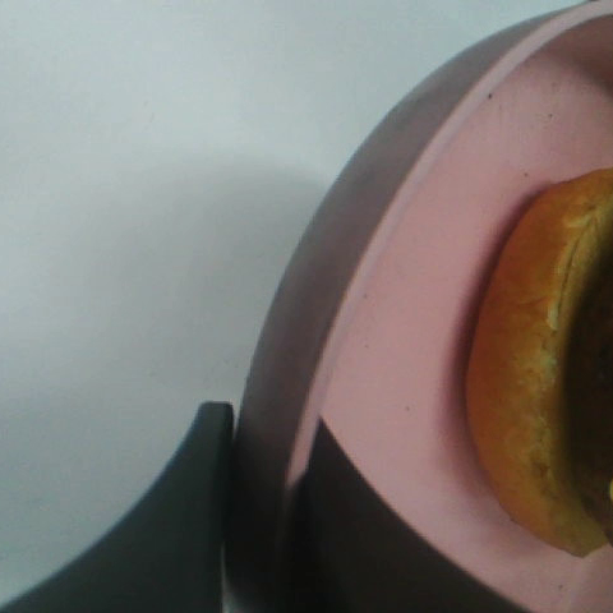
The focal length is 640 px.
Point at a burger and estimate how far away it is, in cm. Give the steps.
Pixel: (561, 372)
Endpoints: (549, 545), (578, 178)
Size in the image = sqrt((578 - 549)^2 + (545 - 178)^2) = 368 px
True size ≈ 8.1 cm
Distance from the camera = focal length * true size / size in the image = 640 * 8.1 / 368 = 14.1 cm
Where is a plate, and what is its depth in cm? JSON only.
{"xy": [393, 358], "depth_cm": 13.4}
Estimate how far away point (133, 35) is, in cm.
23.3
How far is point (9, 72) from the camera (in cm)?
21.1
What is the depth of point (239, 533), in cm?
9.3
